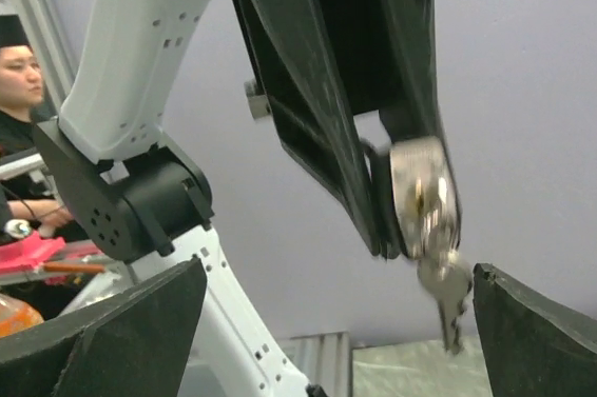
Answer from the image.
I need the distance between the fingertips and the key. In millimeters, please. Answer: 44 millimeters.
